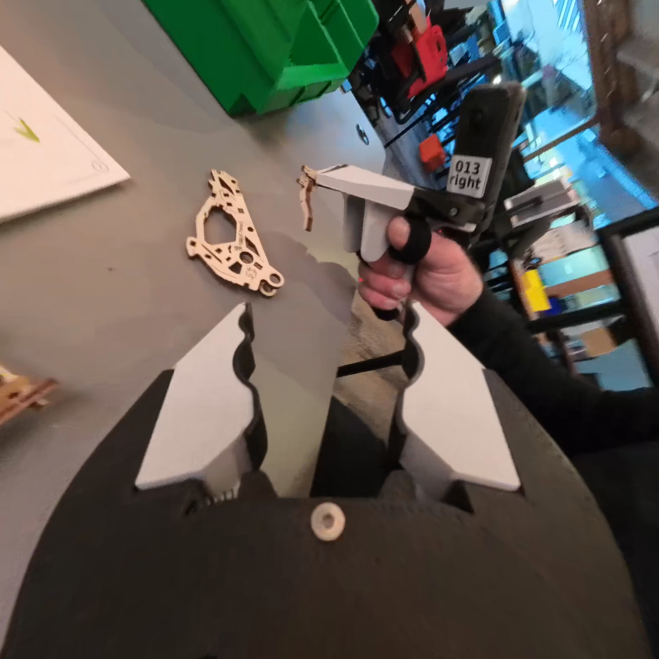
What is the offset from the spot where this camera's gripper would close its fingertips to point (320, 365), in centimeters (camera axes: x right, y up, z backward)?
(-0.7, -4.5, -7.6)

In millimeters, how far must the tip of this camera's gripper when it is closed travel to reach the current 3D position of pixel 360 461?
224

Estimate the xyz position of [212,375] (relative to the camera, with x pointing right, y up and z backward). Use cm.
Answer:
(-3.6, -1.4, -8.6)

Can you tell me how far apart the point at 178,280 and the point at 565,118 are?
24.586 feet

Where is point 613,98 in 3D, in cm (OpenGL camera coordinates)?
(482.8, 392.4, -470.0)

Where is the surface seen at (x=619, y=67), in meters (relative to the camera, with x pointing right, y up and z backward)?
(4.718, 4.276, -4.506)

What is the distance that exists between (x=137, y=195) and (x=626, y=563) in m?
0.34

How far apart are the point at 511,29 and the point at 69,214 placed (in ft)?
24.21

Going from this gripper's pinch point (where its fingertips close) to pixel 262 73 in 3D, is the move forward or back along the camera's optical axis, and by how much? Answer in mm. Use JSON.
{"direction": "forward", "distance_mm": 45}

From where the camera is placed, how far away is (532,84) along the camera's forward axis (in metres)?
4.91

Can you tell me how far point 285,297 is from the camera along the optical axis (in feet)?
0.72

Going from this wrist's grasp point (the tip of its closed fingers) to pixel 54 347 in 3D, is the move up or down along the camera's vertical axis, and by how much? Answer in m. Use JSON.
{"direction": "down", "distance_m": 0.023}

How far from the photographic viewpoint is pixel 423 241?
20.4cm

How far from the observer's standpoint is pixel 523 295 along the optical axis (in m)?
2.08

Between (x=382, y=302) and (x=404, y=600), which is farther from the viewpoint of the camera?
(x=382, y=302)

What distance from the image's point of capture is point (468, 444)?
66mm

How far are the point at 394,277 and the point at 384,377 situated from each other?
1.46 metres

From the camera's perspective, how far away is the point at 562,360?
313.6 centimetres

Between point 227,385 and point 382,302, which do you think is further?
point 382,302

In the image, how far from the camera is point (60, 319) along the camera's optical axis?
0.12 meters

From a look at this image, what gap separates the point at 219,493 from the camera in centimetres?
6.6

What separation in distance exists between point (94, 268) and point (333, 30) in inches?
14.77

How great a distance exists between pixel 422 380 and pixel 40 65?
232 millimetres

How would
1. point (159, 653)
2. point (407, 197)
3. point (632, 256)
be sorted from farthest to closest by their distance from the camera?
point (632, 256) → point (407, 197) → point (159, 653)

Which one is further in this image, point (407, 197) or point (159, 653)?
point (407, 197)

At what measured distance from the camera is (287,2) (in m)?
0.17

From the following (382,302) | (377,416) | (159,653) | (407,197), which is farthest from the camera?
(377,416)
